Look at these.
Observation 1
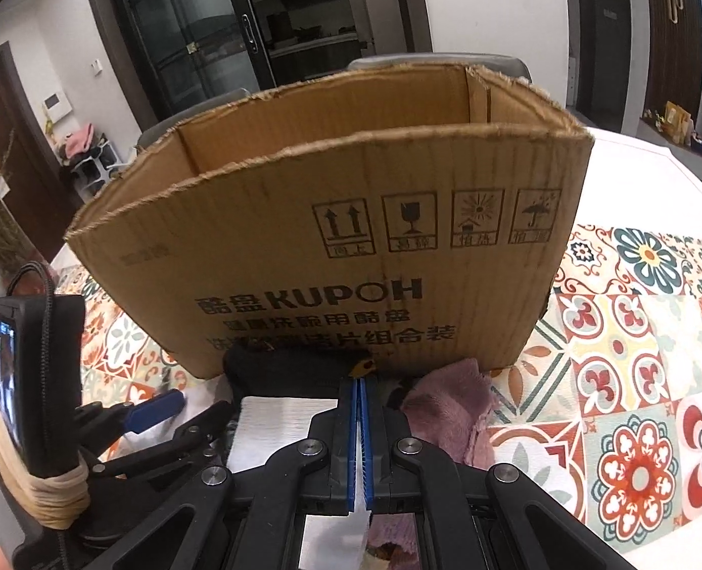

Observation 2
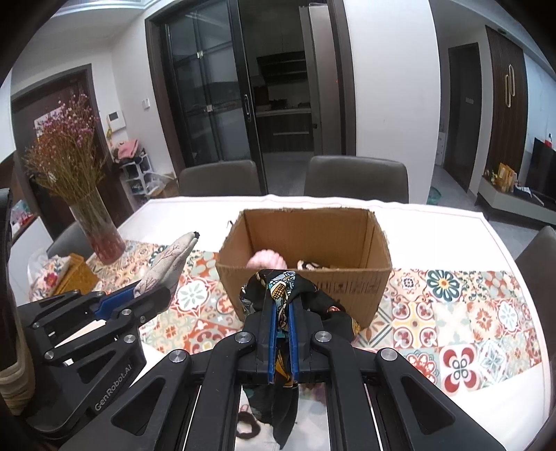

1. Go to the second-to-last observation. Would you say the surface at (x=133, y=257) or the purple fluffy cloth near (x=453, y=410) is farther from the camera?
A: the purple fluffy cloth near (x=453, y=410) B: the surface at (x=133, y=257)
A
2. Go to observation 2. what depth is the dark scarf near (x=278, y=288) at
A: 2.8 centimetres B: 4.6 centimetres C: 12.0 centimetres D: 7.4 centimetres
C
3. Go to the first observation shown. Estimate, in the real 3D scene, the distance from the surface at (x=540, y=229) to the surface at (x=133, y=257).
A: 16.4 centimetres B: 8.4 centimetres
A
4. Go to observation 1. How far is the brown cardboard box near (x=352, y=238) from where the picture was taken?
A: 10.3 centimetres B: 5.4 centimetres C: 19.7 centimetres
A
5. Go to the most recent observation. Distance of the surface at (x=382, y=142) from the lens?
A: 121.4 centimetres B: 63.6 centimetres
A
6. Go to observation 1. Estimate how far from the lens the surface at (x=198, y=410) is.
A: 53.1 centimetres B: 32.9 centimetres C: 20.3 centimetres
C
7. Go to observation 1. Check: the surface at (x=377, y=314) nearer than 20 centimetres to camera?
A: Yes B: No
A
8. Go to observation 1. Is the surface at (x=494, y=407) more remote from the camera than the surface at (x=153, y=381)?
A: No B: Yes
A
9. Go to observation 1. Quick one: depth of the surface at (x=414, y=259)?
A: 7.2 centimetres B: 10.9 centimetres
B
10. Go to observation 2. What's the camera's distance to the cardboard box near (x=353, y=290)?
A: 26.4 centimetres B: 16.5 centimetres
A
